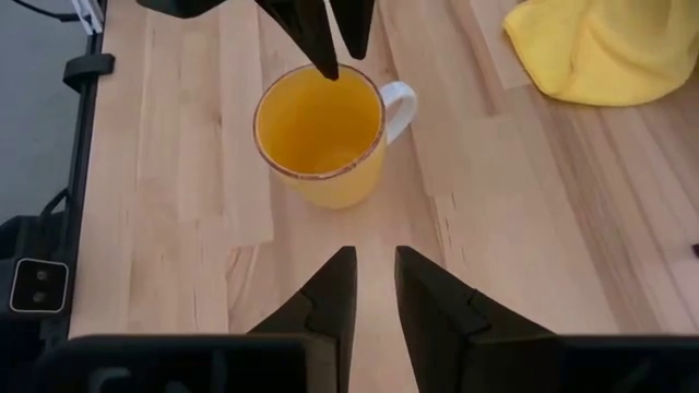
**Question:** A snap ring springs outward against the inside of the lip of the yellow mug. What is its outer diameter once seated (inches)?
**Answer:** Approximately 3.0 inches.

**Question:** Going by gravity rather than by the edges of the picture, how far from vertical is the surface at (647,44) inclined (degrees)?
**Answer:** Approximately 62°.

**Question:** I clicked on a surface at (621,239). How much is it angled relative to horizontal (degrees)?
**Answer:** Approximately 0°.

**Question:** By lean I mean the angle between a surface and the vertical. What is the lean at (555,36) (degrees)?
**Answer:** Approximately 87°.

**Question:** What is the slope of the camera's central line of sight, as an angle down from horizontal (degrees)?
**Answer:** Approximately 69°.

